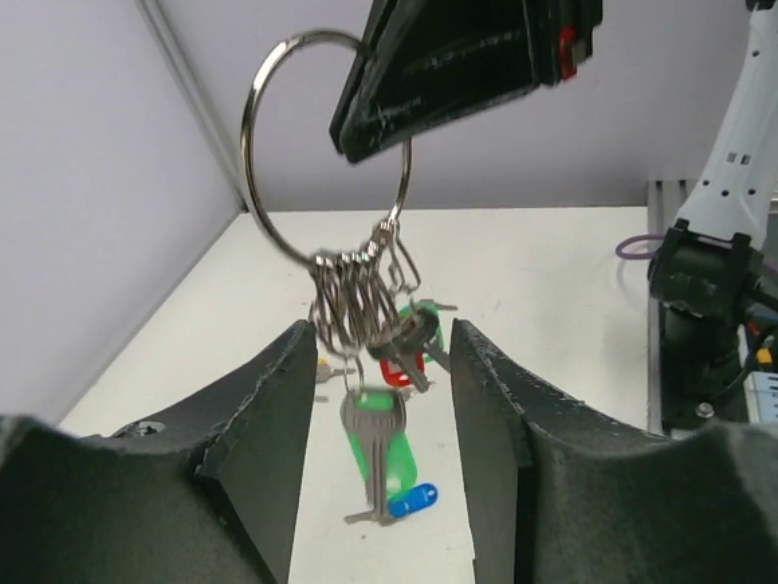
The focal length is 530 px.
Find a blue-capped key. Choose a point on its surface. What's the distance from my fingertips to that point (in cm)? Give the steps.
Where the fingertips would meet: pixel (385, 331), depth ≈ 14.9 cm
Blue-capped key: pixel (421, 496), depth ≈ 48.6 cm
Forward = object depth - fingertip depth = 48.6 - 14.9 = 33.7 cm
Right of the fingertips ≈ 3.4 cm
Down from the fingertips ≈ 19.4 cm
Total distance = sqrt(forward^2 + right^2 + down^2) = sqrt(33.7^2 + 3.4^2 + 19.4^2) = 39.0 cm
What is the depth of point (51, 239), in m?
0.71
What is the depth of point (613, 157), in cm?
74.9
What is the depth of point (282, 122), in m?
0.91
